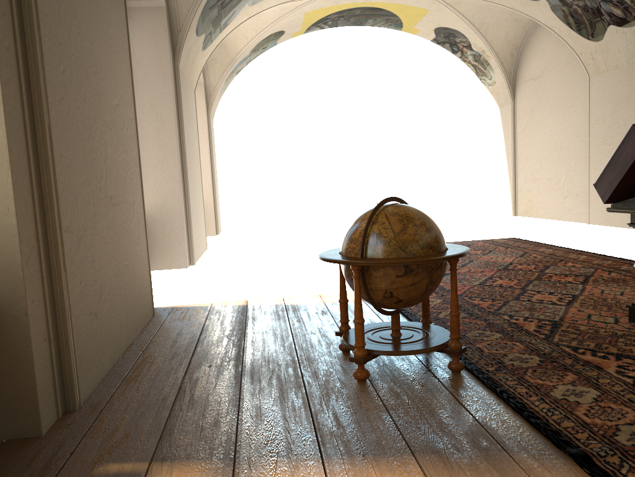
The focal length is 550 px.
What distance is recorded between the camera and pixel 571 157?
16.9 metres

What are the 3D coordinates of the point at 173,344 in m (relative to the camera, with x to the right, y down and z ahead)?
(-1.51, 0.99, 5.77)

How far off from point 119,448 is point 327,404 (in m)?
1.42

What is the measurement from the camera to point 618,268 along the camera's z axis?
28.1 ft

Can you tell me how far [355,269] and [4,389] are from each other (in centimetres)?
257

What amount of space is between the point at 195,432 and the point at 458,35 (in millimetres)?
19256

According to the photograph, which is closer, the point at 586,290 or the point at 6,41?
the point at 6,41

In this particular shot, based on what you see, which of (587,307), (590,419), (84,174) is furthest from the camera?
(587,307)

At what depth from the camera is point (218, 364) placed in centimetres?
503

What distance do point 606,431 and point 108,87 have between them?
534 centimetres

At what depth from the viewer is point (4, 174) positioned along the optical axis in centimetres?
350

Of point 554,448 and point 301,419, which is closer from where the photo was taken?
point 554,448

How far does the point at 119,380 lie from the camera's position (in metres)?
4.74

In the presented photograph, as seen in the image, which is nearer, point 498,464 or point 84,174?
point 498,464

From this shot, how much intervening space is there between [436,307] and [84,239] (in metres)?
4.05

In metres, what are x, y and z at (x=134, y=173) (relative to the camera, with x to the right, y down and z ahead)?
(-2.21, -0.92, 6.66)

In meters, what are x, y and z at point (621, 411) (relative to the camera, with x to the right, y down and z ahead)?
(1.95, 1.04, 3.53)

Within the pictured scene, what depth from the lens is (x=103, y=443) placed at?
11.6 ft

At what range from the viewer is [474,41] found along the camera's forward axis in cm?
1950

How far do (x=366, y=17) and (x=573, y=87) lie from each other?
25.2 ft

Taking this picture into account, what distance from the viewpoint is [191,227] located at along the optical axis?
1188 centimetres

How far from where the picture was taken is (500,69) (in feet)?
65.0

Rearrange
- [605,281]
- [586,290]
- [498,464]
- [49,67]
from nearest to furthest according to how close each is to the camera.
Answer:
[498,464]
[49,67]
[586,290]
[605,281]
